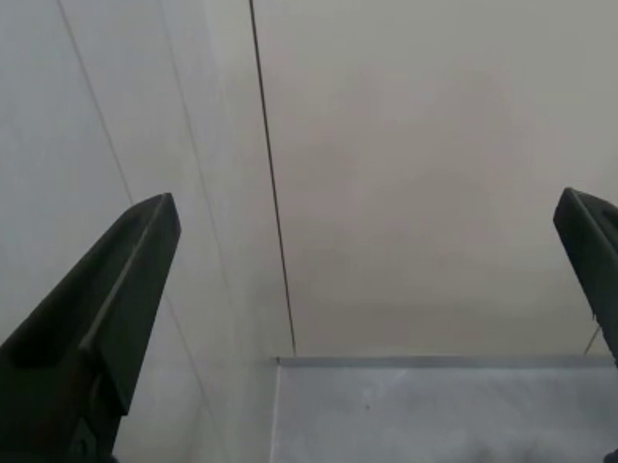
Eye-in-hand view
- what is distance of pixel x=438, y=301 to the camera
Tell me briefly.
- 62.4 centimetres, roughly.
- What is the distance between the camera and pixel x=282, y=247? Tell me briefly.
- 55.6 centimetres or so.
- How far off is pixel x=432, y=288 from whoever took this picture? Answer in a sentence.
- It's about 60.5 centimetres away.
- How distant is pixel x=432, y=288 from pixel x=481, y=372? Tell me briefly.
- About 23.6 centimetres.
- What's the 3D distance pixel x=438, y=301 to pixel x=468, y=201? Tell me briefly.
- 17.6 centimetres or so.
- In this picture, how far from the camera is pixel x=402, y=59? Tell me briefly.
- Approximately 38.6 centimetres.
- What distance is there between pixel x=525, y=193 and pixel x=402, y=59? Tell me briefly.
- Roughly 19.0 centimetres in a straight line.
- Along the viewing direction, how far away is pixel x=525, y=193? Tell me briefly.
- About 47.9 centimetres.
